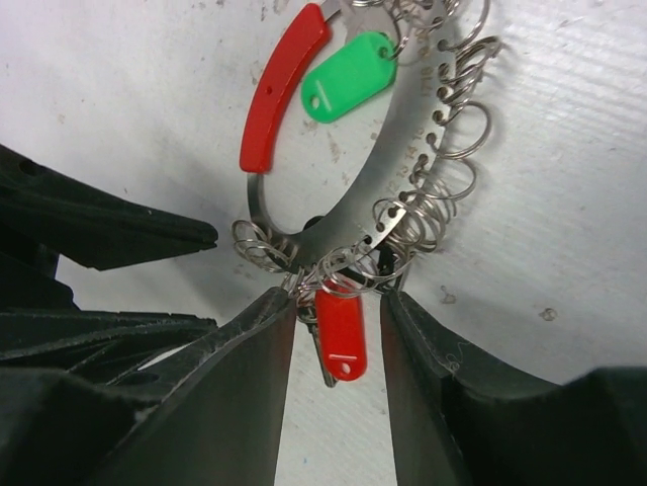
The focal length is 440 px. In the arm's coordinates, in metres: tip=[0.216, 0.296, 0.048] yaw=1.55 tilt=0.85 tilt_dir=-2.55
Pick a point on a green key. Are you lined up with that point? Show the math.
Green key: at (352, 76)
Spot straight below the gripper: (388, 270)
Gap right in the image ≈ -0.018 m
Gap up in the image ≈ 0.078 m
Image right, in the arm's axes = (cos(yaw), sin(yaw)) = (cos(1.55), sin(1.55)) = (0.021, 1.000)
Image up, in the arm's axes = (-sin(yaw), cos(yaw)) = (-1.000, 0.021)
Move = gap right × image right + gap up × image up = -0.018 × (0.021, 1.000) + 0.078 × (-1.000, 0.021) = (-0.078, -0.016) m
Goal = tip + move = (0.216, 0.296) + (-0.078, -0.016) = (0.138, 0.280) m
Distance to move = √((-0.078)² + (-0.016)²) = 0.080 m
Lined up (within 0.02 m)? 0.080 ≥ 0.02, so no
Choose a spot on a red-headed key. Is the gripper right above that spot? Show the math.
Red-headed key: at (340, 326)
Spot straight below the gripper: (388, 270)
Gap right in the image ≈ -0.024 m
Gap up in the image ≈ -0.031 m
Image right, in the arm's axes = (cos(yaw), sin(yaw)) = (cos(1.55), sin(1.55)) = (0.021, 1.000)
Image up, in the arm's axes = (-sin(yaw), cos(yaw)) = (-1.000, 0.021)
Move = gap right × image right + gap up × image up = -0.024 × (0.021, 1.000) + (-0.031) × (-1.000, 0.021) = (0.030, -0.025) m
Goal = tip + move = (0.216, 0.296) + (0.030, -0.025) = (0.246, 0.271) m
Distance to move = √(0.030² + (-0.025)²) = 0.039 m
Lined up (within 0.02 m)? 0.039 ≥ 0.02, so no
